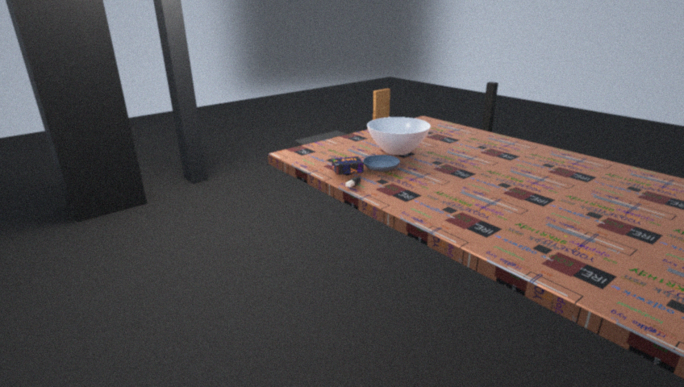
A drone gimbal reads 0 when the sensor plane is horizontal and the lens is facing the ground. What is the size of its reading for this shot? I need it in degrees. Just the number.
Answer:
66
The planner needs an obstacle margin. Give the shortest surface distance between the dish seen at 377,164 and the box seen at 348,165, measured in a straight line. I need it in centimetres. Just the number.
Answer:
0.7
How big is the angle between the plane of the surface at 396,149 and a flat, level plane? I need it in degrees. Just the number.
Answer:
49
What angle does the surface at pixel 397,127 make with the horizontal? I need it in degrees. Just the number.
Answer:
60
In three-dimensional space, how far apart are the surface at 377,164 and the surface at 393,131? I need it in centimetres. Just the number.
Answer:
18.4
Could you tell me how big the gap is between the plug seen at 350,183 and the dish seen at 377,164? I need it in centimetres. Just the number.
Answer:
6.5
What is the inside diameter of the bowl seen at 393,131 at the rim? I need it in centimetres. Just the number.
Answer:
15.3
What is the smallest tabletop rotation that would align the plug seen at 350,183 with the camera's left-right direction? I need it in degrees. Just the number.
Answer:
52
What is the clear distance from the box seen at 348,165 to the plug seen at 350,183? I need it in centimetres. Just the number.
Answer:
4.8
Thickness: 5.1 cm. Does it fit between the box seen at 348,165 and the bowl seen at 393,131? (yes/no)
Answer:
yes
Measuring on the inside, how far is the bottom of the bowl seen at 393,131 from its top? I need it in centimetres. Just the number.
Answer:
6.5
